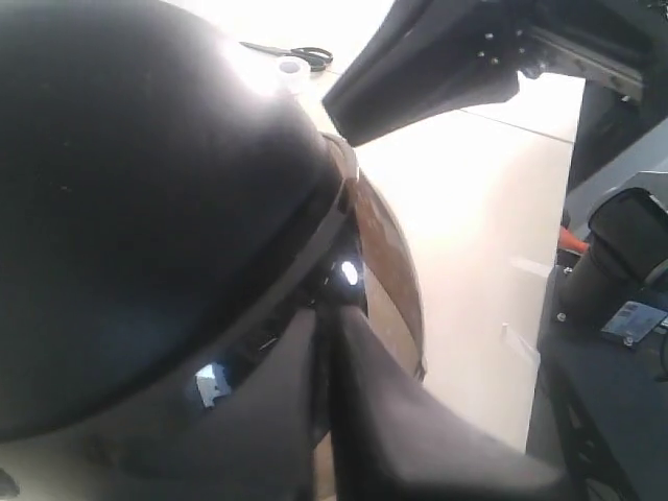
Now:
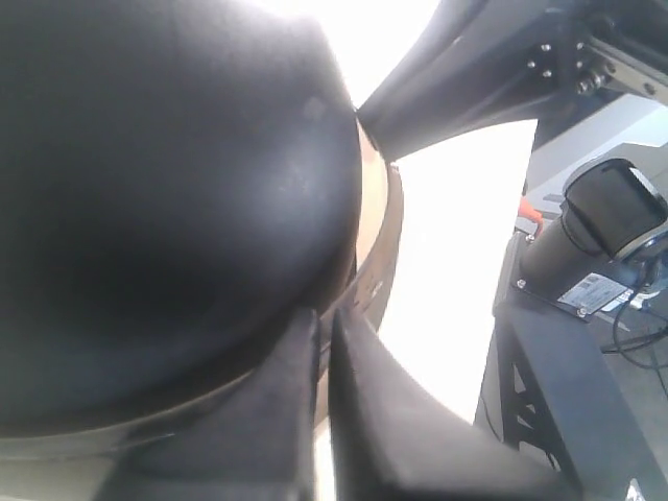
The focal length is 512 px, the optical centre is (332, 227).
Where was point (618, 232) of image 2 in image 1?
[643, 258]
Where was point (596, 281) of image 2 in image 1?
[635, 308]
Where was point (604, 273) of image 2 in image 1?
[641, 301]
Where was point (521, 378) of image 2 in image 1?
[576, 415]
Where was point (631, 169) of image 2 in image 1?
[651, 196]
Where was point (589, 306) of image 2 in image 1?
[634, 334]
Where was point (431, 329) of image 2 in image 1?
[474, 367]
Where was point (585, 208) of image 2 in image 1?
[608, 238]
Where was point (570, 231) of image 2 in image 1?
[598, 261]
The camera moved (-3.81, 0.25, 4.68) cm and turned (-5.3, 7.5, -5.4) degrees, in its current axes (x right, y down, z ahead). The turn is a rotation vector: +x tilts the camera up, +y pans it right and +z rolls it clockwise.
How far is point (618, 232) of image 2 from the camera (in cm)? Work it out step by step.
Match in image 1: (643, 258)
Lens distortion: small
Corrected for the turn = (643, 258) rotated by (5.3, -7.5, 5.4) degrees = (555, 234)
Disparity in x = 555 - 618 = -63 px
Pixels from centre = 555 - 332 = 223 px
Depth = (focal length · move right - pixels from centre · move ahead) / disparity = (512 · (-3.81) - 223 · 4.68) / (-63) = (-1950.72 - 1043.64) / (-63) = -2994.36 / (-63) = 47.5 cm
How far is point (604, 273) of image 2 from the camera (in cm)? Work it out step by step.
Match in image 1: (641, 301)
Lens distortion: small
Corrected for the turn = (641, 301) rotated by (5.3, -7.5, 5.4) degrees = (548, 273)
Disparity in x = 548 - 604 = -56 px
Pixels from centre = 548 - 332 = 216 px
Depth = (focal length · move right - pixels from centre · move ahead) / disparity = (512 · (-3.81) - 216 · 4.68) / (-56) = (-1950.72 - 1010.88) / (-56) = -2961.6 / (-56) = 52.9 cm
